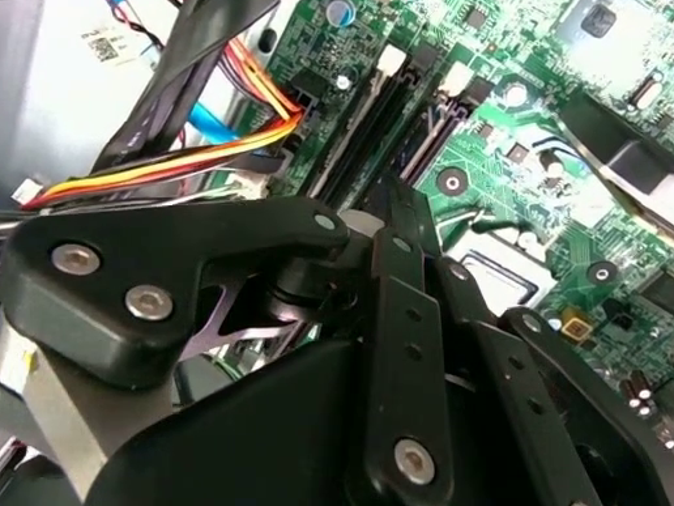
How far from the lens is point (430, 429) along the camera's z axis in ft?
0.23

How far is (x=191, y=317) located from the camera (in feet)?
0.25

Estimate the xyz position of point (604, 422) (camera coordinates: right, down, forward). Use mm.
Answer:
(50, 32, 95)

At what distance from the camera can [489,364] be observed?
0.09 m

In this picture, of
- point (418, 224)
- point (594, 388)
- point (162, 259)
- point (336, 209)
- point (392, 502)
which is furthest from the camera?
point (336, 209)

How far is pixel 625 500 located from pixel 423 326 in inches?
1.78

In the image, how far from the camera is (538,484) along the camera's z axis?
6.8cm

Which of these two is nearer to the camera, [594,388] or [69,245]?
[69,245]

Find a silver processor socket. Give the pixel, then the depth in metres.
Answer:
[497,276], 0.210 metres

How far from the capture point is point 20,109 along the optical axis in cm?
22.2

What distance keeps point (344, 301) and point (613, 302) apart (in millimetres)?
154

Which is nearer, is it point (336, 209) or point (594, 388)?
point (594, 388)

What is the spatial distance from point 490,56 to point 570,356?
0.11 m

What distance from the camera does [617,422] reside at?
0.310 feet

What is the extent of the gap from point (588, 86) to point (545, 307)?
0.309ft

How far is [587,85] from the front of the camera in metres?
0.17

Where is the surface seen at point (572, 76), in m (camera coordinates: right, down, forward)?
(0.080, -0.060, 0.171)

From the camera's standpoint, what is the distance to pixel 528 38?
16.7cm

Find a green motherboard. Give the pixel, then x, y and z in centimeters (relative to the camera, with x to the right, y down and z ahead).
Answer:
(530, 130), at (7.0, -4.4, 18.1)
